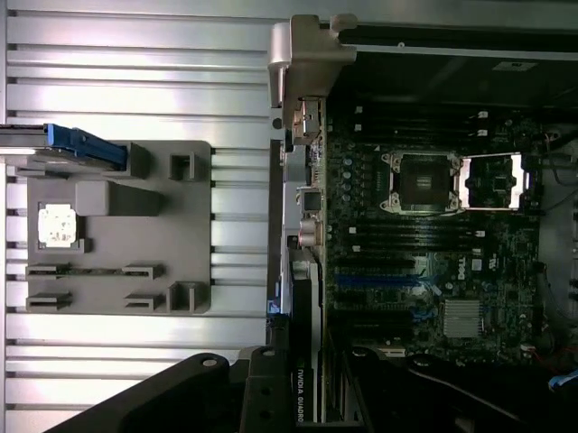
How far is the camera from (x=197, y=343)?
43.6 centimetres

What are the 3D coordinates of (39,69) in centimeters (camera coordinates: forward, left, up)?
(42.7, 30.3, 18.5)

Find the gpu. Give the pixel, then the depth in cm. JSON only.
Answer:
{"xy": [304, 316], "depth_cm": 14.4}

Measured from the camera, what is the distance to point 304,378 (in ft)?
0.469

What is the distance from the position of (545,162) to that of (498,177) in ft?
0.208

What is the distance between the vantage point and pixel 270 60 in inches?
10.55

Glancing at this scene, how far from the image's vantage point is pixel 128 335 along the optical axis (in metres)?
0.434

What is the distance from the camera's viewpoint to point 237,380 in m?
0.101

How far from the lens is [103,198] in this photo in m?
0.285

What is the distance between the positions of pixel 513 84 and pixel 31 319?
0.603 metres

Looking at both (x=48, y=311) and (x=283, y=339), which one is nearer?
(x=283, y=339)

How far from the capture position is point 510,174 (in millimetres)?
388

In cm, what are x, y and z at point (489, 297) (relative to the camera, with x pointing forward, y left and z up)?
(42.1, -24.0, -9.1)

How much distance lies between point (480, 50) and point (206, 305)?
37.4cm

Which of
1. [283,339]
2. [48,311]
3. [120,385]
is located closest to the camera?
[283,339]

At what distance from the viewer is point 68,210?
16.11 inches

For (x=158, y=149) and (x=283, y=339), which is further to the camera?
(x=158, y=149)

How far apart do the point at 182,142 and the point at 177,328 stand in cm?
22.7
